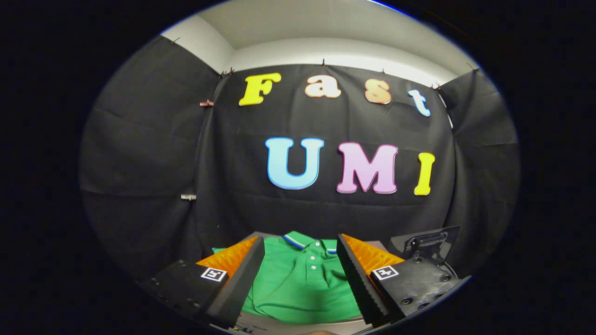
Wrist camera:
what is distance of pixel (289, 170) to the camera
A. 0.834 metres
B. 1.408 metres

A.

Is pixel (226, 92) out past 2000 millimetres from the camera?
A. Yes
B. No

B.

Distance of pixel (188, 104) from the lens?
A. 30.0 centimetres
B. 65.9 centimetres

B.

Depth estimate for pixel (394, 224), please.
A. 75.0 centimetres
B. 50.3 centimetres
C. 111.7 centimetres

A.

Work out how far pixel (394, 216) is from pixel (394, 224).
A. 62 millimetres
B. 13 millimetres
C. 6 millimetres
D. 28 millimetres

A.

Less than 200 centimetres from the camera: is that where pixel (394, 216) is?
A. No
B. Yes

B.

